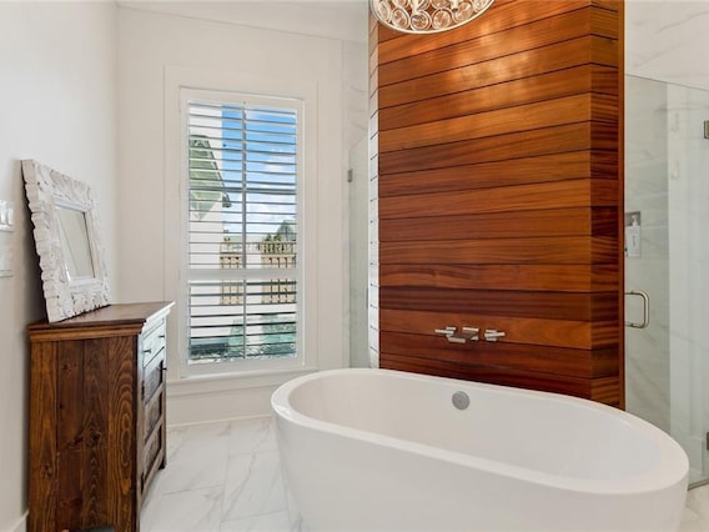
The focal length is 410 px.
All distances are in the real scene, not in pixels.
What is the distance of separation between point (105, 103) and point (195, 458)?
2.24 metres

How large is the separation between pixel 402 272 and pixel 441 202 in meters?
0.42

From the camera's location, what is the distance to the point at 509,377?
1.86 meters

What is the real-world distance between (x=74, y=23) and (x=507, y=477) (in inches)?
110

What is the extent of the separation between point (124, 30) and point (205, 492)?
9.62ft

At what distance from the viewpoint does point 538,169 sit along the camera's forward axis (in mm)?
1752

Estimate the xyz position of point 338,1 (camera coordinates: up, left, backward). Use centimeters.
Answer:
(181, 11, -279)

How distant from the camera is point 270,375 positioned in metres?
3.06

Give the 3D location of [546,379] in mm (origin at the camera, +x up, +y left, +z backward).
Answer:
(-497, -844, -1775)

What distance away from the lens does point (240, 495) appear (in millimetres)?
2023

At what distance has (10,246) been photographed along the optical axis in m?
1.54

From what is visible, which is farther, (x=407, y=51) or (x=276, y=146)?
(x=276, y=146)

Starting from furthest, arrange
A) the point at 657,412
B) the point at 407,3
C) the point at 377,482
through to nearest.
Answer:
the point at 657,412 → the point at 407,3 → the point at 377,482

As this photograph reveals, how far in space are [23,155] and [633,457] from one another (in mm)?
2520

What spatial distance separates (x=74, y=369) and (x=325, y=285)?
1.81 metres

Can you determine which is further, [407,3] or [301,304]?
[301,304]

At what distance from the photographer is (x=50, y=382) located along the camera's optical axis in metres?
1.59

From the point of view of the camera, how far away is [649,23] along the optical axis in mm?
2279

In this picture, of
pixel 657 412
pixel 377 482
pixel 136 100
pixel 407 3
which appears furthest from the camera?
pixel 136 100

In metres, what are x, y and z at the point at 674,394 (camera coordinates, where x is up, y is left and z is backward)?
(-0.67, -1.67, -2.09)

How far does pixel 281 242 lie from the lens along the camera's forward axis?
3.09m

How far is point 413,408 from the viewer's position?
190 cm

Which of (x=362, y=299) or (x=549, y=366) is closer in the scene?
(x=549, y=366)
